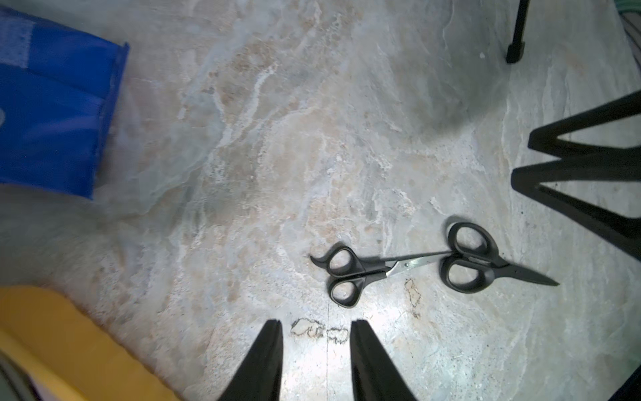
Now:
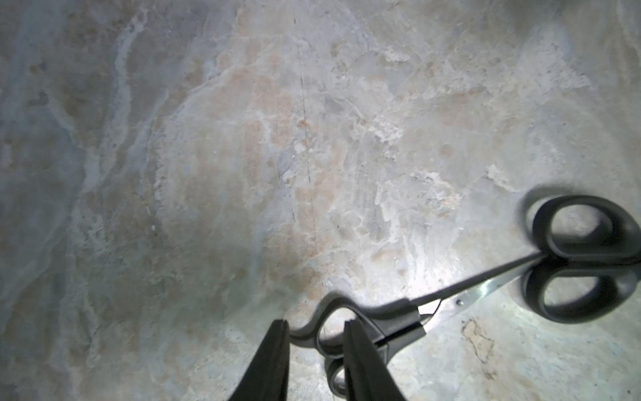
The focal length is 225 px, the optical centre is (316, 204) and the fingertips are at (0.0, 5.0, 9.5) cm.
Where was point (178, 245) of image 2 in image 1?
[262, 191]
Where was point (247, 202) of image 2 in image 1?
[306, 178]
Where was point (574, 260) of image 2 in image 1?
[465, 256]
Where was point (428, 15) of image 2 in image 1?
[414, 112]
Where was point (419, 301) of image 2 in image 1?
[385, 259]
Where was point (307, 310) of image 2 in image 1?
[325, 248]
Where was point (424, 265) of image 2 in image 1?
[391, 241]
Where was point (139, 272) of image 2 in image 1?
[237, 199]
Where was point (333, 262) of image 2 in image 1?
[344, 225]
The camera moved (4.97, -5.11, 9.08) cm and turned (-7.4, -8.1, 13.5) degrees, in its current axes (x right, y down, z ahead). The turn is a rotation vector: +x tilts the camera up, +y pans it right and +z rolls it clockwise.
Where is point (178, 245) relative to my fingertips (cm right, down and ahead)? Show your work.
In image 1: (262, 191)
Lens distortion: small
Corrected for the turn = (262, 191) rotated by (7.4, 8.1, -13.5) degrees = (289, 172)
Parallax in x = 289 − 178 = 111 px
Pixels from centre = 289 − 316 = -27 px
Depth = (focal length × move right − pixels from centre × move ahead) / parallax = (225 × 4.97 − (-27) × 9.08) / 111 = (1118.25 − (-245.16)) / 111 = 1363.41 / 111 = 12.3 cm
Right of the camera ≈ -7.6 cm
Down from the camera ≈ 2.1 cm
From the fingertips = (right, down, depth) − fingertips = (-7.6, 2.1, 12.3) − (0.0, 5.0, 9.5) = (-7.6, -2.9, 2.8) cm
If I closed now, would that point be between the fingertips? no
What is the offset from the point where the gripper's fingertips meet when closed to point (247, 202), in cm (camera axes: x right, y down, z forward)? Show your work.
In image 1: (306, 178)
Lens distortion: small
Corrected for the turn = (306, 178) rotated by (7.4, 8.1, -13.5) degrees = (328, 147)
Parallax in x = 328 − 247 = 81 px
Pixels from centre = 328 − 316 = 12 px
Depth = (focal length × move right − pixels from centre × move ahead) / parallax = (225 × 4.97 − 12 × 9.08) / 81 = (1118.25 − 108.96) / 81 = 1009.29 / 81 = 12.5 cm
Right of the camera = (x − centre x) × depth / focal length = (247 − 316) × 12.5 / 225 = -3.8 cm
Down from the camera = (y − centre y) × depth / focal length = (202 − 204) × 12.5 / 225 = -0.1 cm
From the fingertips = (right, down, depth) − fingertips = (-3.8, -0.1, 12.5) − (0.0, 5.0, 9.5) = (-3.8, -5.1, 3.0) cm
If I closed now, would that point be between the fingertips? no
